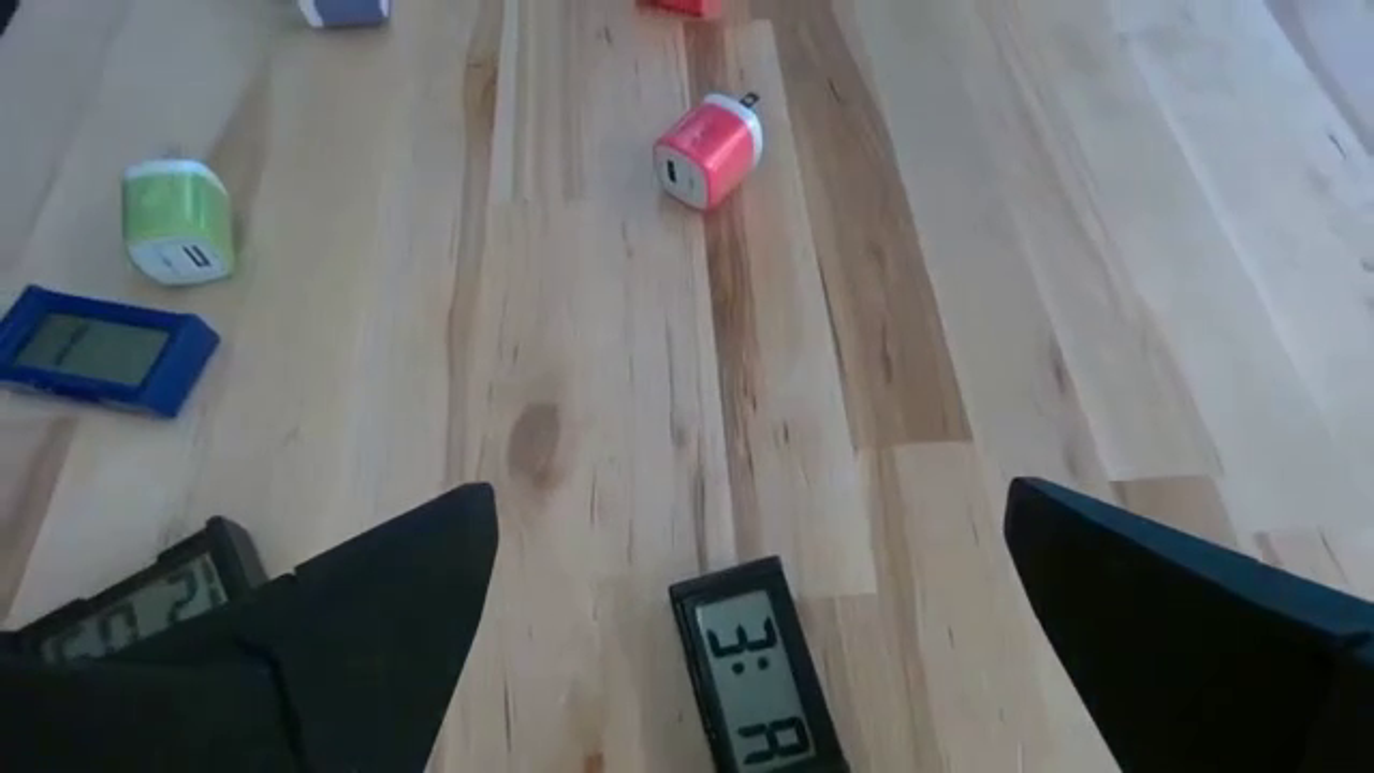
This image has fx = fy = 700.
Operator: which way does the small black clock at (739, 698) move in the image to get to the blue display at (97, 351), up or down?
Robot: Up.
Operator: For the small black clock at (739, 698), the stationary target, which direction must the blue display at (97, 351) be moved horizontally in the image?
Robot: Right.
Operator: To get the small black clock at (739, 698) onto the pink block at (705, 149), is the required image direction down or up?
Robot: Up.
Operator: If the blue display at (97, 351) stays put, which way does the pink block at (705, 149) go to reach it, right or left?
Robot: Left.
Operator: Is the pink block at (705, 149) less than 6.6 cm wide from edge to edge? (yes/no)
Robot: Yes.
